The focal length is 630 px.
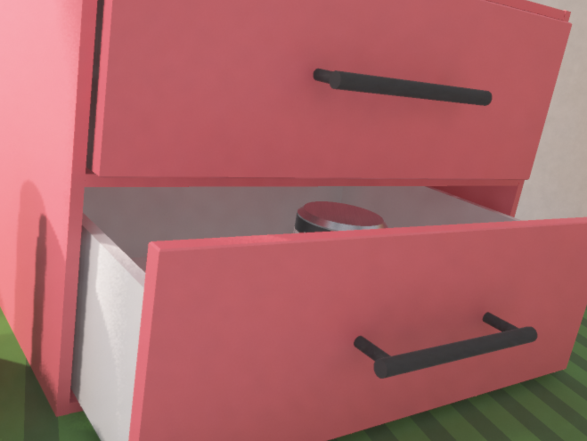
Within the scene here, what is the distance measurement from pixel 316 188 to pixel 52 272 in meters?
0.408

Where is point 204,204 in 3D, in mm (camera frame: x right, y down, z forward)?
(-94, -17, 662)

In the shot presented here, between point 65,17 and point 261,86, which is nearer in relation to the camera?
point 65,17

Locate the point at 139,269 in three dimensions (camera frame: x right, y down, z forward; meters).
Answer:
(-0.080, 0.025, 0.324)

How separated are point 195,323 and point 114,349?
6.1cm

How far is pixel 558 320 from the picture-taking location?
1.703 ft

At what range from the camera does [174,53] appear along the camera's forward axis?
345mm

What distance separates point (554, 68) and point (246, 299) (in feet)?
1.234

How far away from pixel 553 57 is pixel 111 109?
38.7 centimetres

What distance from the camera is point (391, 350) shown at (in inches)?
15.89

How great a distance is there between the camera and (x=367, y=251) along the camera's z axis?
361 millimetres

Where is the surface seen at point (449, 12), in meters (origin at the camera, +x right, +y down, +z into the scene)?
(0.111, -0.148, 0.455)

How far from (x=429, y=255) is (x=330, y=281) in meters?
0.078

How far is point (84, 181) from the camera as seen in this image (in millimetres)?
350

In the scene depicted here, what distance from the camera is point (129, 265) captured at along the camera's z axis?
12.84 inches

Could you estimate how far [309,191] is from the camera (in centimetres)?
74.0

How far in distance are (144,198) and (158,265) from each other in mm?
349

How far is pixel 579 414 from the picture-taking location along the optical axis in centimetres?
50.1

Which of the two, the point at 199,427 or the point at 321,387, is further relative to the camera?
the point at 321,387

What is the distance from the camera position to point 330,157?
0.433 m
